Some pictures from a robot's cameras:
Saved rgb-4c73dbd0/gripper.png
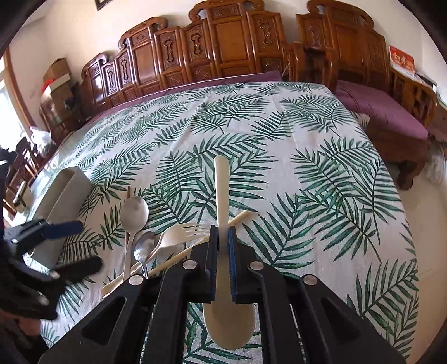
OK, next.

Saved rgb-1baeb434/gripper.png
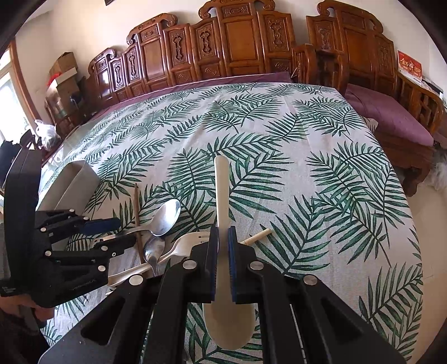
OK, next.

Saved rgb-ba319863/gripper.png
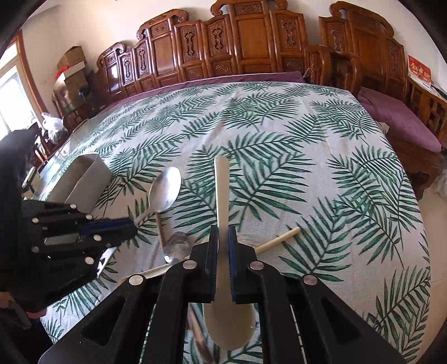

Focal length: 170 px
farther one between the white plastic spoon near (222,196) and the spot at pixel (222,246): the white plastic spoon near (222,196)
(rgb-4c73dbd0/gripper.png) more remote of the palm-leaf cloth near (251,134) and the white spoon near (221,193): the palm-leaf cloth
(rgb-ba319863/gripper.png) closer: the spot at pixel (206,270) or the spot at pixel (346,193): the spot at pixel (206,270)
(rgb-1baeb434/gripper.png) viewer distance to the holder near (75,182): 22 cm
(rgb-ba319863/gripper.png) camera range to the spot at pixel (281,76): 80 cm
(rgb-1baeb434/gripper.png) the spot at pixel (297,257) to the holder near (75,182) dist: 34 cm
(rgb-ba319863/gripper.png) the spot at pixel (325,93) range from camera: 36 cm
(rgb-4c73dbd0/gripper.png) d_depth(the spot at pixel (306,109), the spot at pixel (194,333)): 20 cm
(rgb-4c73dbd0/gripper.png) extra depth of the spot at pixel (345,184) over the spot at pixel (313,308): 13 cm
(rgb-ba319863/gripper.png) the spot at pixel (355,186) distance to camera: 17 cm
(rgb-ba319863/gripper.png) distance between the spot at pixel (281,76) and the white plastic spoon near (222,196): 99 cm
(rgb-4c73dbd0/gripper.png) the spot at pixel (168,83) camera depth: 109 cm
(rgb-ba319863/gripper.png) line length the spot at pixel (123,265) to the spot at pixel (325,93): 58 cm
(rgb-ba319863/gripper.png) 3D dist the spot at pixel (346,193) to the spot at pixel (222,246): 17 cm
